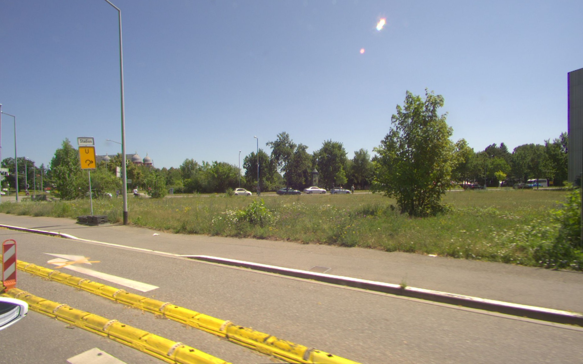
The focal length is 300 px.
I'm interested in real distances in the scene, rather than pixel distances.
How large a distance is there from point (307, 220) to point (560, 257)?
6.80 metres

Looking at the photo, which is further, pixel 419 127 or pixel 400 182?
pixel 419 127

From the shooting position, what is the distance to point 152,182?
37770 mm

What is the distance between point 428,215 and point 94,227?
43.7 feet

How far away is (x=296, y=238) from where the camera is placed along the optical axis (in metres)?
8.05

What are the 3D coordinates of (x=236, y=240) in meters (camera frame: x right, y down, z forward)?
(-1.60, 1.46, 8.58)

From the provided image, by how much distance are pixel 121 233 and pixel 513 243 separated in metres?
11.2

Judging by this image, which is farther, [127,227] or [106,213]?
[106,213]

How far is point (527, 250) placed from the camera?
5.61 meters

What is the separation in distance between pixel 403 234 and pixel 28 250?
9.38 m

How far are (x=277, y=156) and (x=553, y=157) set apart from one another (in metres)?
68.7

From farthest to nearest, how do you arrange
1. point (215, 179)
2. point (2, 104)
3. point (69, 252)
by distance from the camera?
point (215, 179) > point (2, 104) > point (69, 252)

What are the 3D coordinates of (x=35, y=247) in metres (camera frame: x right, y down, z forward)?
(-6.84, 1.53, 7.95)

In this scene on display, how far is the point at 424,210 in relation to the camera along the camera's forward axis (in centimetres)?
1261

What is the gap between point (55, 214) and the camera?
15.7 meters

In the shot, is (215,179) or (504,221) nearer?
(504,221)

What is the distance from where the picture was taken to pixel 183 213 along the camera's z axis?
14753mm

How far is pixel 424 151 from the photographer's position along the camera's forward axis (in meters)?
13.7

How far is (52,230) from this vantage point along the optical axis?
10.6 metres

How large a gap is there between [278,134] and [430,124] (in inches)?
1626

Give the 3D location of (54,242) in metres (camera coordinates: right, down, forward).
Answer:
(-6.94, 1.54, 8.72)

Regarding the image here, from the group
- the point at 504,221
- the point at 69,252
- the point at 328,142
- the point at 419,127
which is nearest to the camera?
the point at 69,252

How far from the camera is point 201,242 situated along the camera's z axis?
328 inches
